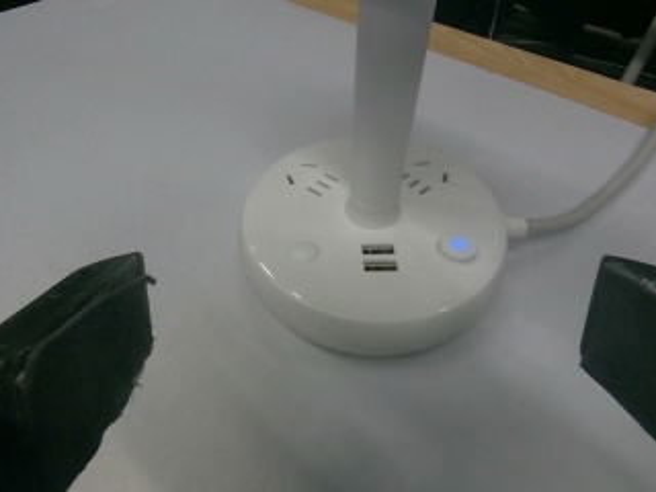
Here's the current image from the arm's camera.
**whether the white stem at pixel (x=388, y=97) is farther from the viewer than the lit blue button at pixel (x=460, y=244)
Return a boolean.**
False

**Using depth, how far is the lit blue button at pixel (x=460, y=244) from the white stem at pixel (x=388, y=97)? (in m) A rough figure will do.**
They're about 0.07 meters apart.

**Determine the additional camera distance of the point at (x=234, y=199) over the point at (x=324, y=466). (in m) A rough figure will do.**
The point at (x=234, y=199) is farther by 0.09 meters.

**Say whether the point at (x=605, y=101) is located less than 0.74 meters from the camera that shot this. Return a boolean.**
True

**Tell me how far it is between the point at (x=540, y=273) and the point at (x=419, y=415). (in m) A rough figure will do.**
They're about 0.09 meters apart.

